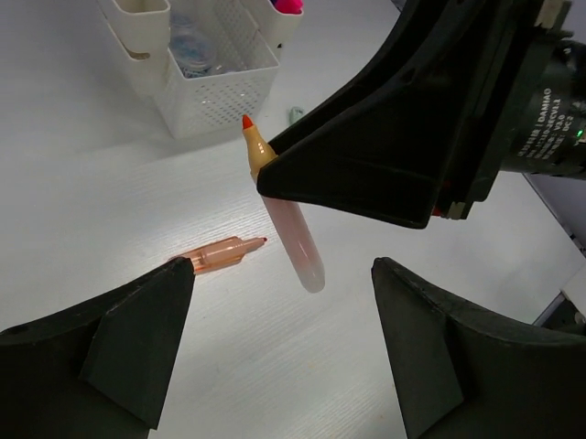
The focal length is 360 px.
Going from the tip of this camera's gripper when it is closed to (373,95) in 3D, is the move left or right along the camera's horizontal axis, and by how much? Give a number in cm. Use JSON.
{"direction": "right", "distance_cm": 3.9}

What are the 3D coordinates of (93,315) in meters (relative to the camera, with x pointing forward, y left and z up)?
(0.086, 0.049, -0.022)

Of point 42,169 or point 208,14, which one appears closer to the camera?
point 42,169

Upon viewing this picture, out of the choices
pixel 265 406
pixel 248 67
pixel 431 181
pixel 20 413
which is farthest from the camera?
pixel 248 67

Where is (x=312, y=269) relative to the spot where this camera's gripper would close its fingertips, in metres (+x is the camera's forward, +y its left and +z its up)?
(0.052, -0.015, -0.009)

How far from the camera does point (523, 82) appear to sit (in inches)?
5.23

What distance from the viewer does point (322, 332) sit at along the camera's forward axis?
1.330 ft

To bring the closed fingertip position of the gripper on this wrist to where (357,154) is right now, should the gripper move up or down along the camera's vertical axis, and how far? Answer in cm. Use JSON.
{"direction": "up", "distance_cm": 4.7}

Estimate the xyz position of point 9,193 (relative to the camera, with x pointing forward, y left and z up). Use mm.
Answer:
(339, 274, 30)

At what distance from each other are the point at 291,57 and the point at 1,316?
19.97 inches

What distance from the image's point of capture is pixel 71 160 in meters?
0.375

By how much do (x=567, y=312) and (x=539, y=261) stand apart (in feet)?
0.293

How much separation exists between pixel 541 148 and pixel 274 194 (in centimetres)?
12.2

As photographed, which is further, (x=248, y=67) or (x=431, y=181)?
(x=248, y=67)

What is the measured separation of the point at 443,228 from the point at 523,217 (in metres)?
0.207

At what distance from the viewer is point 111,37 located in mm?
365

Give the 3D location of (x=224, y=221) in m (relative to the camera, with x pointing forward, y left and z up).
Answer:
(0.414, 0.082, 0.003)

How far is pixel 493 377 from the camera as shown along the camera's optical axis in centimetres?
6.2

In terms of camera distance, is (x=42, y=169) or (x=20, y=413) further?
(x=42, y=169)

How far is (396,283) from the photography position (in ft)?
0.395

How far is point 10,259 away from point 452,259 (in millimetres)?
535

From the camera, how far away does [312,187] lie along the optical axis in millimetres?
167

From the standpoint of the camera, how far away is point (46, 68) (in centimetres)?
40.6

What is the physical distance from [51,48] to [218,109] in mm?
211

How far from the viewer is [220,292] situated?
379mm

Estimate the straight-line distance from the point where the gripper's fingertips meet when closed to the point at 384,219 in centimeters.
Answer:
5.5

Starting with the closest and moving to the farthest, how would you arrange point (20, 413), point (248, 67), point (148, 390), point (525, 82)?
1. point (20, 413)
2. point (148, 390)
3. point (525, 82)
4. point (248, 67)
